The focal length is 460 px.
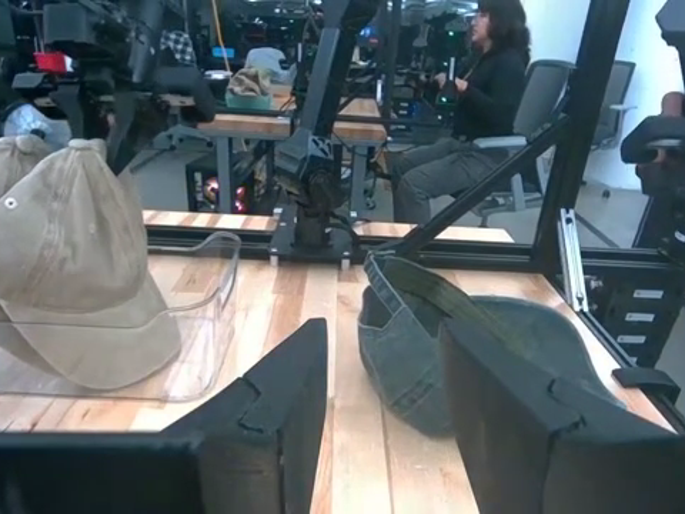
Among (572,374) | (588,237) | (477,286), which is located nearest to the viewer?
(572,374)

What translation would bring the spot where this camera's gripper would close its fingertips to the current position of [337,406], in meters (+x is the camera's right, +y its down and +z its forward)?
(-0.015, 0.120, 0.324)

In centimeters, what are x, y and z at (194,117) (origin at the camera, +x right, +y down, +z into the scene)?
(-14.7, -13.9, 46.1)

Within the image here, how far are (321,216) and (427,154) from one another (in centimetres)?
181.0

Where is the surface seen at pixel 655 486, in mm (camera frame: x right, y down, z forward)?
(29, 22, 43)

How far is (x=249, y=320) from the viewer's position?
1.842ft

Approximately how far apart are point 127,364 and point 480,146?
6.687ft

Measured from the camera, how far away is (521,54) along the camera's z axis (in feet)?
6.711

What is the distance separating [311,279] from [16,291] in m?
0.369

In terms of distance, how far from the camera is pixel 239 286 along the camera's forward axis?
635 mm

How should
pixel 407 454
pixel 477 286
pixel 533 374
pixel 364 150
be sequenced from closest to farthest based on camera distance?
1. pixel 533 374
2. pixel 407 454
3. pixel 477 286
4. pixel 364 150

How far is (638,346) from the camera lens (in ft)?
2.472

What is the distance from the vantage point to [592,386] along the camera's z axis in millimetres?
453

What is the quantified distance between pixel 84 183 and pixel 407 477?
36.0 centimetres

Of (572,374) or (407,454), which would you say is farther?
(572,374)

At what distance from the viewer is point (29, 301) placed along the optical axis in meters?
0.381

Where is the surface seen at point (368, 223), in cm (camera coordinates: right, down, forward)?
(5.0, -6.3, 86.4)

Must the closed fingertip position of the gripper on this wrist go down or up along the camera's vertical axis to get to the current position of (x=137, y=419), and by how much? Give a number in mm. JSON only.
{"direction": "down", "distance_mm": 124}

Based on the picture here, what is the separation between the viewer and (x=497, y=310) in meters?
0.520

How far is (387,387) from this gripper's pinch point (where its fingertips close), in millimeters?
304

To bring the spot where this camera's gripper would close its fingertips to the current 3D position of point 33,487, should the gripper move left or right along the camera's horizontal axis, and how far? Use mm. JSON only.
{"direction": "left", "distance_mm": 35}

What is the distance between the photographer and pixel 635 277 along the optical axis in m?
0.710

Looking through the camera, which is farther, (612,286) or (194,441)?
(612,286)

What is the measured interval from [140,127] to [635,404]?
0.553 m

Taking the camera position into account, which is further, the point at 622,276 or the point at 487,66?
the point at 487,66

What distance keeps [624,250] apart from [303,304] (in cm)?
54.7

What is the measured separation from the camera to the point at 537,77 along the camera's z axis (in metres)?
2.212
